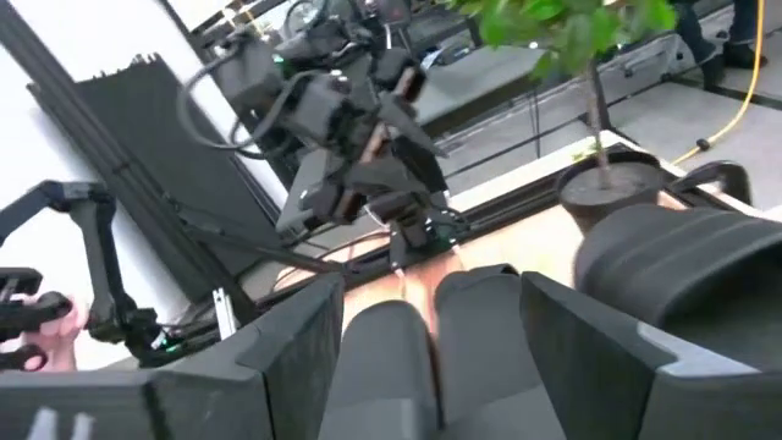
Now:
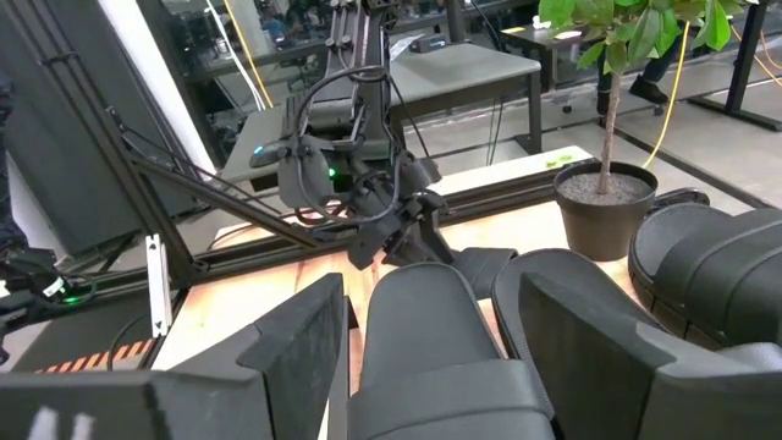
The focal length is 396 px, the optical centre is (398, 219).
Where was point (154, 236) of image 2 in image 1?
[219, 290]
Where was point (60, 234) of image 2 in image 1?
[181, 285]
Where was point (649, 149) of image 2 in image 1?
[742, 98]
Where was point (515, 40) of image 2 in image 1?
hidden
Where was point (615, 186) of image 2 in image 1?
[622, 177]
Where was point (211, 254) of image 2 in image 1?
[270, 297]
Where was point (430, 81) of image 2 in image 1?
[450, 95]
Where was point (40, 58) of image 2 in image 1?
[111, 168]
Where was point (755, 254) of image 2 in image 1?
[642, 269]
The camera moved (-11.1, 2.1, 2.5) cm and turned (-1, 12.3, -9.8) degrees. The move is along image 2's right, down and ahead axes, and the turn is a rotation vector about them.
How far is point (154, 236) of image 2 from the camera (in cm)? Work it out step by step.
Same point in image 1: (219, 290)
Lens distortion: small
With the camera's turn undone = (219, 290) rotated by (1, -12.3, 9.8) degrees = (94, 249)
Parallax in x = 94 − 154 = -60 px
Pixels from centre = 94 − 398 = -304 px
Depth = (focal length × move right − pixels from centre × move ahead) / parallax = (396 × (-11.1) − (-304) × 2.5) / (-60) = (-4395.6 − (-760)) / (-60) = -3635.6 / (-60) = 60.6 cm
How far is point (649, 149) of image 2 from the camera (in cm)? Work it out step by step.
Same point in image 1: (742, 98)
Lens distortion: small
With the camera's turn undone = (742, 98) rotated by (1, -12.3, 9.8) degrees = (629, 154)
Parallax in x = 629 − 649 = -20 px
Pixels from centre = 629 − 398 = 231 px
Depth = (focal length × move right − pixels from centre × move ahead) / parallax = (396 × (-11.1) − 231 × 2.5) / (-20) = (-4395.6 − 577.5) / (-20) = -4973.1 / (-20) = 248.7 cm
